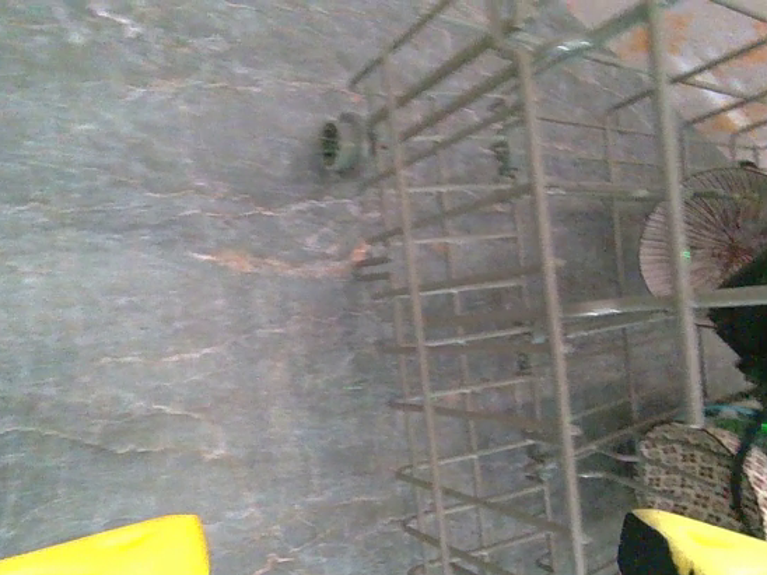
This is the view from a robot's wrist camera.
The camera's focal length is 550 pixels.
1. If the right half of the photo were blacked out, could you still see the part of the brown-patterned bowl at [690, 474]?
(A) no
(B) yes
(A)
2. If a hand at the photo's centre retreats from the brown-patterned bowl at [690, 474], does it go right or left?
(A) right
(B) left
(B)
